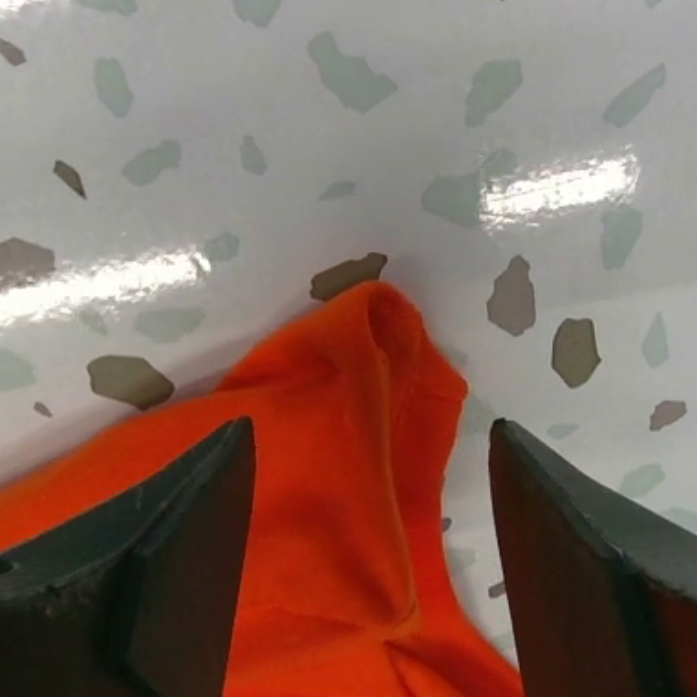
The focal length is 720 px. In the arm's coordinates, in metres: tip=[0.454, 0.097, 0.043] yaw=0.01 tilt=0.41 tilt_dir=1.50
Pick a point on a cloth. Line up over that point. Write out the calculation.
Cloth: pixel (364, 674)
Where the gripper would land: (367, 389)
Offset right in the picture: about -0.001 m
Offset up in the picture: about -0.106 m
Picture right, in the arm's axes = (cos(yaw), sin(yaw)) = (cos(0.01), sin(0.01)) = (1.000, 0.010)
Picture up, in the arm's axes = (-sin(yaw), cos(yaw)) = (-0.010, 1.000)
Move = offset right * picture right + offset up * picture up = -0.001 * (1.000, 0.010) + (-0.106) * (-0.010, 1.000) = (0.000, -0.106) m
Goal = tip + move = (0.454, 0.097) + (0.000, -0.106) = (0.454, -0.009) m
Length of the move = sqrt(0.000^2 + (-0.106)^2) = 0.106 m
Lined up to begin with (within 0.02 m)? 0.106 >= 0.02, so no
